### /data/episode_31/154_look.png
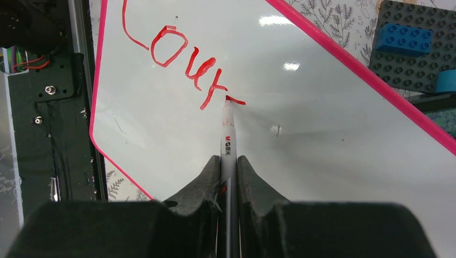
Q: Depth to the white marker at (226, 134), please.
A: 15.0 cm
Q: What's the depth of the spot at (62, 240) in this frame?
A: 3.1 cm
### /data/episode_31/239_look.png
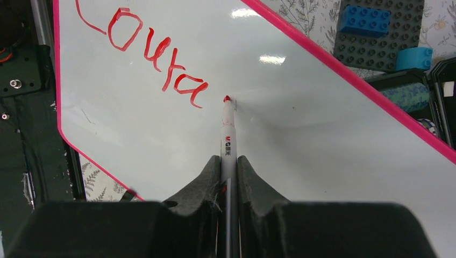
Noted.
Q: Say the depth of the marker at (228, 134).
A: 15.0 cm
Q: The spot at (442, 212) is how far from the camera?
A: 16.9 cm
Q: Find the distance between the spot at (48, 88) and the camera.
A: 36.4 cm
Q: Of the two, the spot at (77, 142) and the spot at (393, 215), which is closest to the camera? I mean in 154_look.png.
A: The spot at (393, 215)
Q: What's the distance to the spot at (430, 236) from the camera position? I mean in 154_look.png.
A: 16.2 cm
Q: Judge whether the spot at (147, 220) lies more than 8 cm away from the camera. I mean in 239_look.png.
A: No
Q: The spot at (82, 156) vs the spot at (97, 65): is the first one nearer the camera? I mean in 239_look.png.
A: No
